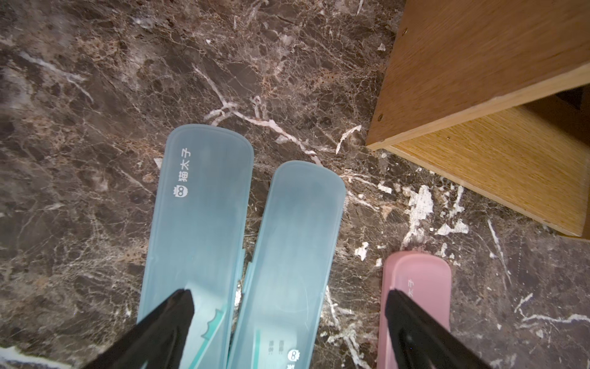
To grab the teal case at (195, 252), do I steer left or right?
left
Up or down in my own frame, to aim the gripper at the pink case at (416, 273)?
down
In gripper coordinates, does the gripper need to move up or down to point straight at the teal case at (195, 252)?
down
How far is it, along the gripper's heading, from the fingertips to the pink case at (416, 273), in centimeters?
9.0 cm
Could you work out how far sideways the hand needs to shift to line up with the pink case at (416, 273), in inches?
right: 5.3 in
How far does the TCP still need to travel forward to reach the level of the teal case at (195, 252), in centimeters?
7.0 cm
